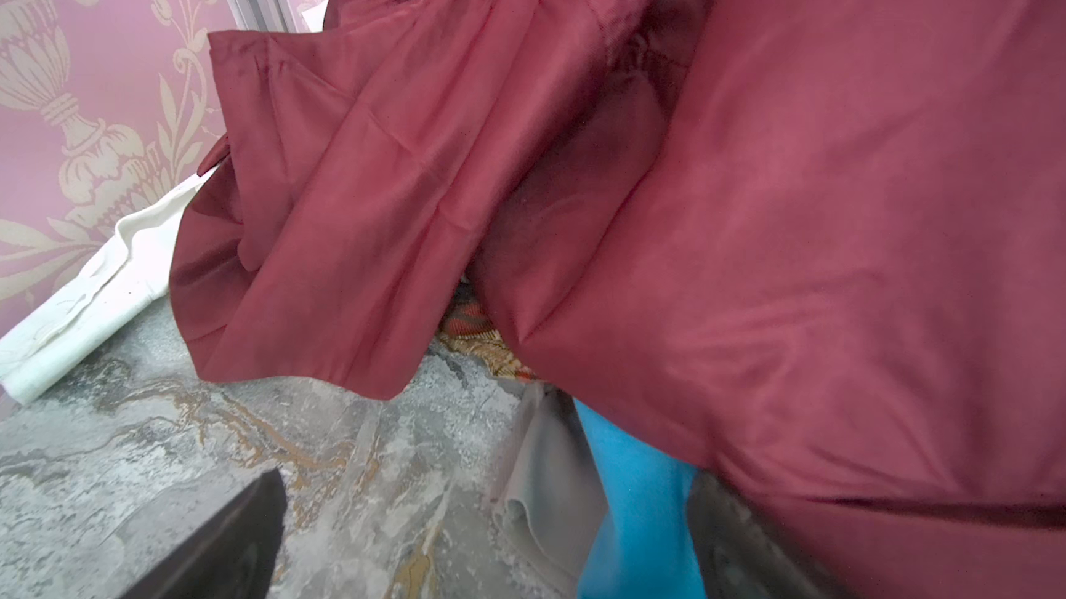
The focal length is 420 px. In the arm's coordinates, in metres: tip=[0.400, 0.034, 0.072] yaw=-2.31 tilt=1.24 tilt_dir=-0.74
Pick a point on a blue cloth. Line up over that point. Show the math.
Blue cloth: pixel (639, 591)
Going straight down, the gripper lands at: (485, 560)
Gap right in the image ~ 0.039 m
Gap up in the image ~ -0.013 m
Image right, in the arm's axes = (cos(yaw), sin(yaw)) = (cos(-2.31), sin(-2.31)) = (-0.674, -0.739)
Image up, in the arm's axes = (-sin(yaw), cos(yaw)) = (0.739, -0.674)
Move = gap right * image right + gap up * image up = 0.039 * (-0.674, -0.739) + (-0.013) * (0.739, -0.674) = (-0.036, -0.020) m
Target = tip + move = (0.400, 0.034) + (-0.036, -0.020) = (0.364, 0.014) m
Distance to move = sqrt((-0.036)**2 + (-0.020)**2) = 0.041 m
Lined up to begin with (within 0.02 m)? 0.041 >= 0.02, so no
